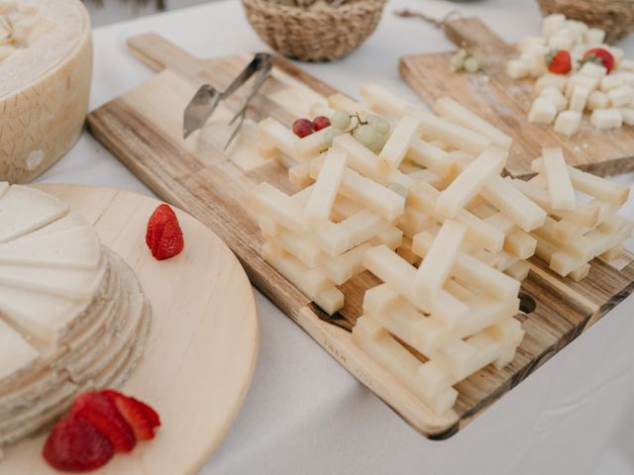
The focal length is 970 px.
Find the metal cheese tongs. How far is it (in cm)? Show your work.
Location: (215, 97)
Opposite edges: (182, 131), (272, 60)
Apparent size = √((272 - 182)² + (131 - 60)²) = 115 px
Actual size ≈ 12.6 cm
Depth = focal length · actual size / apparent size = 970 · 12.6 / 115 = 106.3 cm
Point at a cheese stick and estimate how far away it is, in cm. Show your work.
Location: (471, 181)
Opposite edges: (439, 212), (502, 150)
Apparent size = √((502 - 439)² + (212 - 150)²) = 88 px
Actual size ≈ 7.4 cm
Depth = focal length · actual size / apparent size = 970 · 7.4 / 88 = 81.6 cm
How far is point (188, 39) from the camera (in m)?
1.316
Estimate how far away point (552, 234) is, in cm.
86.0
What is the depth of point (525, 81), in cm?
119.4
